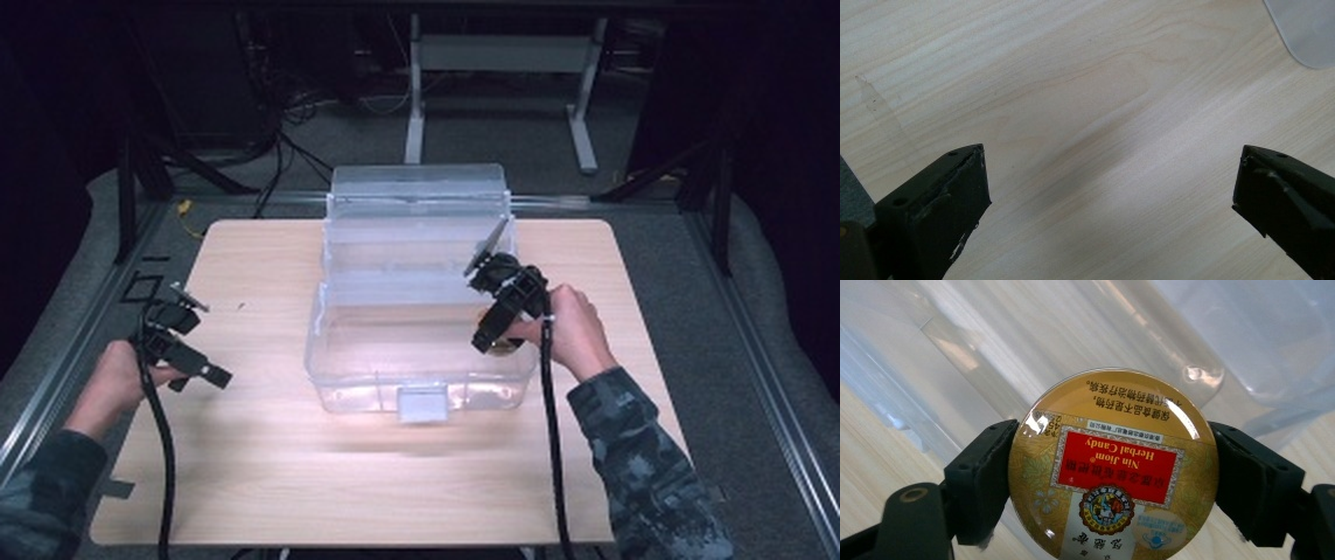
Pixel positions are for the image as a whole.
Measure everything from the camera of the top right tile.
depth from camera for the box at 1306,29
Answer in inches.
approx. 6.8 in

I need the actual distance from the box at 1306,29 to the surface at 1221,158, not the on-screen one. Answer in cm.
approx. 10.8 cm

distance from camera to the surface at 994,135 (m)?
approx. 0.150 m

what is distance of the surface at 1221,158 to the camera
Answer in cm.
approx. 17.0 cm

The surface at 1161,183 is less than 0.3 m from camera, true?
yes

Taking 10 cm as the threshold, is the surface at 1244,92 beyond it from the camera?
yes

